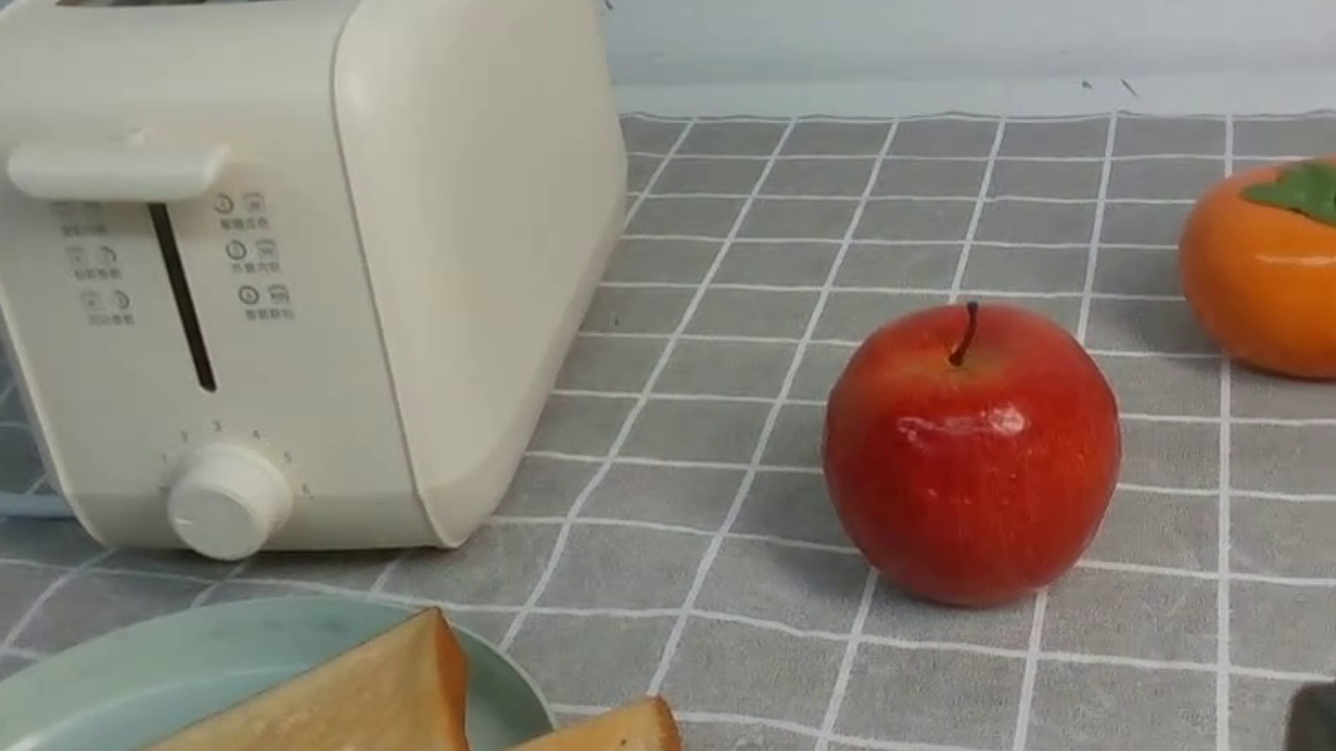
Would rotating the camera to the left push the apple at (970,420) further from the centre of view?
Yes.
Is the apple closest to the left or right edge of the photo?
Right.
